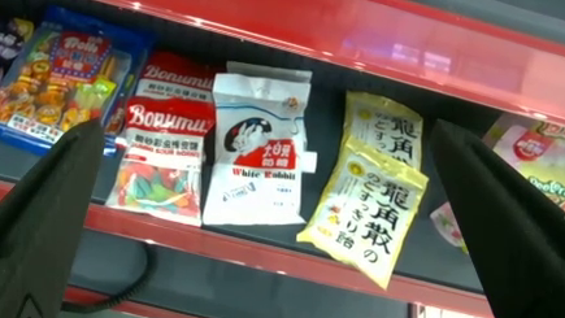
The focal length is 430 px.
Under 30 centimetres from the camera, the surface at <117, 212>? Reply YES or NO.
NO

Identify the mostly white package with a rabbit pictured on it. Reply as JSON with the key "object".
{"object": "bag of White Rabbit candy"}

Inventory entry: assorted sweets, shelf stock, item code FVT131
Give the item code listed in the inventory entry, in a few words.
FVT131

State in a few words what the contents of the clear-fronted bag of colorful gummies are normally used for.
Eating as a sweet snack

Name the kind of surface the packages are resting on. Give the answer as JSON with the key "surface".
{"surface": "dark shelf with red edges"}

